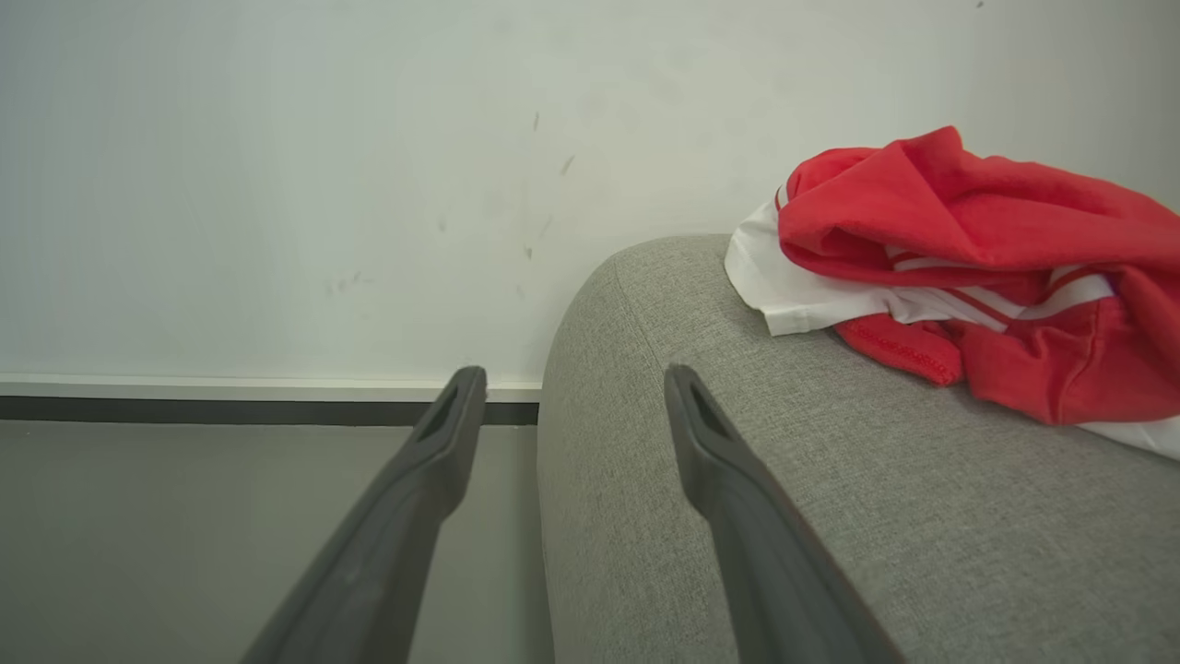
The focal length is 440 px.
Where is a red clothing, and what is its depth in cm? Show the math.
Location: (911, 213)
Edges: (954, 381), (1030, 162)
Size in the image = sqrt((1030 - 954)^2 + (381 - 162)^2) = 232 px
Physical size ≈ 9.1 cm
Depth = focal length * physical size / size in the image = 440 * 9.1 / 232 = 17.3 cm
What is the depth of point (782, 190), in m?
0.241
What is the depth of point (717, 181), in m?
0.451
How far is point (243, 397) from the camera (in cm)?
50.1
